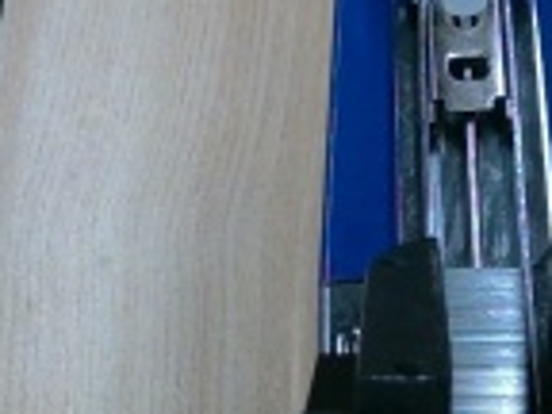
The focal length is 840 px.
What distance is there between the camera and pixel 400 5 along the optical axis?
0.15 metres

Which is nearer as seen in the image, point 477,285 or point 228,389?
point 477,285

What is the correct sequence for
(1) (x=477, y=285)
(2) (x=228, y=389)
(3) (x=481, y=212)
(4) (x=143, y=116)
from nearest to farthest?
(1) (x=477, y=285) < (3) (x=481, y=212) < (2) (x=228, y=389) < (4) (x=143, y=116)

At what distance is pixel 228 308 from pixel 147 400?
2.2 cm

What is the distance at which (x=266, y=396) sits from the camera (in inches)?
6.04

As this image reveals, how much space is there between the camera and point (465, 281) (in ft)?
0.32

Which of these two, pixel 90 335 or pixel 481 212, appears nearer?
pixel 481 212

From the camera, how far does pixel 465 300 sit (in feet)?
0.31

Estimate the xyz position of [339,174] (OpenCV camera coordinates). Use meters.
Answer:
(0.012, -0.006, 0.152)

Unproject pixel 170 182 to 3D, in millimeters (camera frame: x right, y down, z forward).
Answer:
(-20, -5, 172)

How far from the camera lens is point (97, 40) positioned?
188mm

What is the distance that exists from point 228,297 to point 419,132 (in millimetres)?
51

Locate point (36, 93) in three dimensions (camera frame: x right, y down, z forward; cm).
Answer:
(-4.9, -2.3, 18.7)

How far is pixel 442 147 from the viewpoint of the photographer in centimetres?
13.1

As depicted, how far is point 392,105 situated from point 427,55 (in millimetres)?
17

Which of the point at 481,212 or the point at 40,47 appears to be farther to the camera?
the point at 40,47

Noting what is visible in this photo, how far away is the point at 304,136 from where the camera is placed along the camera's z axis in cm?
16.8

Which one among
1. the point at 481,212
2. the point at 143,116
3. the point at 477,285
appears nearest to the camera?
the point at 477,285

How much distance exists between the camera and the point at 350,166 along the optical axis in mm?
151

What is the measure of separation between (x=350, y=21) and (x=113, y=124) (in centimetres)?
5.4

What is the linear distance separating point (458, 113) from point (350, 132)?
0.03 meters

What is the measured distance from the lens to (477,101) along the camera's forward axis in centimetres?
12.7
